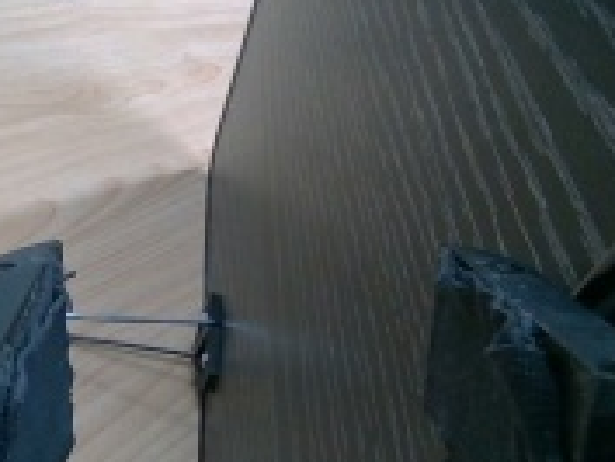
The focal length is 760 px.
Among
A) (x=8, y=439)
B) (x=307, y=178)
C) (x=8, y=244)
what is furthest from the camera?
(x=8, y=244)

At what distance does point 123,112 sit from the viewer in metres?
0.432

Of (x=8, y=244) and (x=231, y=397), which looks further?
(x=8, y=244)

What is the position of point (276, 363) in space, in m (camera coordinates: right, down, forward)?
(-0.010, 0.041, 0.236)

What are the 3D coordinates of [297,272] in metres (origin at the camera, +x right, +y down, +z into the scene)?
(-0.004, 0.013, 0.236)

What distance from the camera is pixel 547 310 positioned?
0.088 m

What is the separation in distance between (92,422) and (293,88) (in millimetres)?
149

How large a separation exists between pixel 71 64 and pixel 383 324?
0.328m

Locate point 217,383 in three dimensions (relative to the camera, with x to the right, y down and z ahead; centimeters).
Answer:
(-3.8, 6.4, 30.9)

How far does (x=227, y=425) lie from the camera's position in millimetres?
277

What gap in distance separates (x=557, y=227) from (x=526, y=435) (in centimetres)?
3.1

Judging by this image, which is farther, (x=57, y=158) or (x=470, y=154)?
(x=57, y=158)

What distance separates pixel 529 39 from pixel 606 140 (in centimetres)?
3.0

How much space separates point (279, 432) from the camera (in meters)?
0.216

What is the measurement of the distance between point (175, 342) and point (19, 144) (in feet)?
0.416

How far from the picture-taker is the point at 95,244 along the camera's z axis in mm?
349

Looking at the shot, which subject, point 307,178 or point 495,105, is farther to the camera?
point 307,178

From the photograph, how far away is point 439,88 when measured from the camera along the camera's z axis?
168 mm

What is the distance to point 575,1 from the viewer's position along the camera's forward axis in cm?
10.8

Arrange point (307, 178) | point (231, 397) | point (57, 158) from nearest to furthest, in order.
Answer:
point (307, 178) < point (231, 397) < point (57, 158)

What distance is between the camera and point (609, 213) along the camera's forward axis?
93 millimetres

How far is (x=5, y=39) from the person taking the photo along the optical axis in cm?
40.8
